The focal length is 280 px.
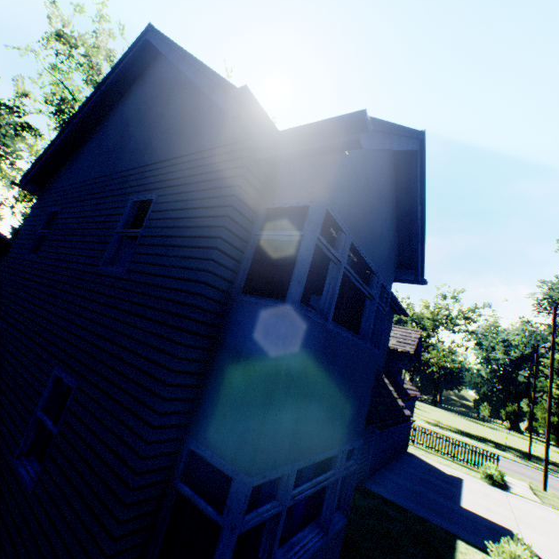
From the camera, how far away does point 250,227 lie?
4.40 m

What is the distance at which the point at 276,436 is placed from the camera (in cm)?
347

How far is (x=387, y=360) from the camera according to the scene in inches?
606

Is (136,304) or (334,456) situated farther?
(334,456)

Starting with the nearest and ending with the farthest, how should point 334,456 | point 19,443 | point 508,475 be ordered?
point 19,443, point 334,456, point 508,475

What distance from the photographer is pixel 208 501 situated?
11.7ft

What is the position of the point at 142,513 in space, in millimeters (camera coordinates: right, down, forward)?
(-1616, 2765, 3383)

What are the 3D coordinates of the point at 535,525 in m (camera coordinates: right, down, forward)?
(10.41, 10.00, 11.58)

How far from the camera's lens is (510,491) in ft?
50.6

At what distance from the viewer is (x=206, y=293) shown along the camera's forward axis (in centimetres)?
384

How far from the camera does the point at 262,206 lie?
4.50m

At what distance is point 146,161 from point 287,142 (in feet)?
13.1

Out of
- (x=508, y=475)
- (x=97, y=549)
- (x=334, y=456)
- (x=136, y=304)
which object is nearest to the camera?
(x=97, y=549)

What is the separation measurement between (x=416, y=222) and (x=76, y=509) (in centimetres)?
760

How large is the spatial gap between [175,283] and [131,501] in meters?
2.63

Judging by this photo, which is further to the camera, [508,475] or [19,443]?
[508,475]

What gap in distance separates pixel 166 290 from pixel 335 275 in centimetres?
257

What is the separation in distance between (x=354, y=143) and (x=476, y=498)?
17.0 metres

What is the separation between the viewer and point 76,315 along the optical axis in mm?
5424

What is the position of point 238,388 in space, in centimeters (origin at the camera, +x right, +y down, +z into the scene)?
(-51, 137, 358)

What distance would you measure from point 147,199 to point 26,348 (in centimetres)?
425

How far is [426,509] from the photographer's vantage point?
33.2 feet

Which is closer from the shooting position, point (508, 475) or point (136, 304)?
point (136, 304)
